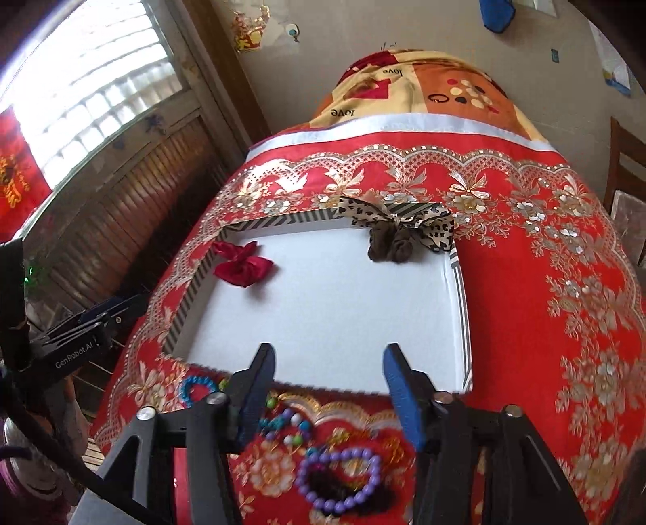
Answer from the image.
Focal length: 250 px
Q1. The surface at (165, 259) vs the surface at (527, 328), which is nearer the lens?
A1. the surface at (527, 328)

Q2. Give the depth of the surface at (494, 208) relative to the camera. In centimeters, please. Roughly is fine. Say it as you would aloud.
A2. twenty-nine centimetres

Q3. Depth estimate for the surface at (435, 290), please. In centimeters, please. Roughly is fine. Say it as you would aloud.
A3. twenty-five centimetres

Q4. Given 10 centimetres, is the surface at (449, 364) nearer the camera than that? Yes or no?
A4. no

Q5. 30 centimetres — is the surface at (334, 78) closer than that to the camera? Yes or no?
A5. no

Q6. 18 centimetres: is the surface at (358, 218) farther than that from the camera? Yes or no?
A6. yes

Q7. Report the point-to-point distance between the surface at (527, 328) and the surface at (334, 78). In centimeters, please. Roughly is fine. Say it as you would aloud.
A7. eighty-one centimetres

